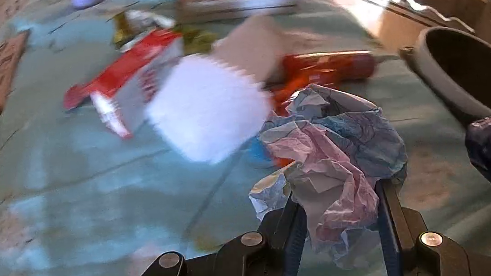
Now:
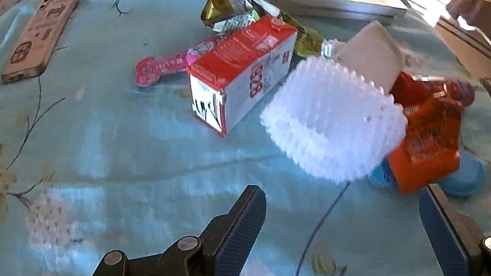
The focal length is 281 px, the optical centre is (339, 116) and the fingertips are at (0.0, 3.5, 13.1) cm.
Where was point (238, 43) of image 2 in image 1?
[129, 58]
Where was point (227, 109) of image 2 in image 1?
[124, 115]
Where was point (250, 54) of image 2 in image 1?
[136, 65]
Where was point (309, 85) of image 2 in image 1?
[177, 81]
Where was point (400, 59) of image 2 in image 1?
[289, 43]
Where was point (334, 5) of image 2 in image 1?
[230, 6]
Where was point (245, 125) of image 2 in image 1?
[145, 126]
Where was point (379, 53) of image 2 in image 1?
[261, 41]
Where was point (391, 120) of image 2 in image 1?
[247, 99]
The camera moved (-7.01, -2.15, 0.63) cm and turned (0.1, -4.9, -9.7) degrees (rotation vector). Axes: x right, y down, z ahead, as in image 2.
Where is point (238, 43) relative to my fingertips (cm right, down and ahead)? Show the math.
Match in image 1: (129, 58)
Lens distortion: too large to triangulate
Depth by eye ≈ 17.7 cm
Right of the camera ≈ -6.8 cm
Down from the camera ≈ -4.9 cm
From the fingertips = (right, down, depth) - fingertips = (-6.8, -4.9, 17.7) - (0.0, 3.5, 13.1) = (-6.8, -8.4, 4.6) cm
If I closed now, would that point be between the fingertips? no
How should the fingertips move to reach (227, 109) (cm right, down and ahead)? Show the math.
Match in image 1: (124, 115)
Lens distortion: too large to triangulate
Depth by eye ≈ 16.4 cm
Right of the camera ≈ -7.0 cm
Down from the camera ≈ -0.4 cm
From the fingertips = (right, down, depth) - fingertips = (-7.0, -0.4, 16.4) - (0.0, 3.5, 13.1) = (-7.0, -3.9, 3.3) cm
If I closed now, would that point be between the fingertips? no
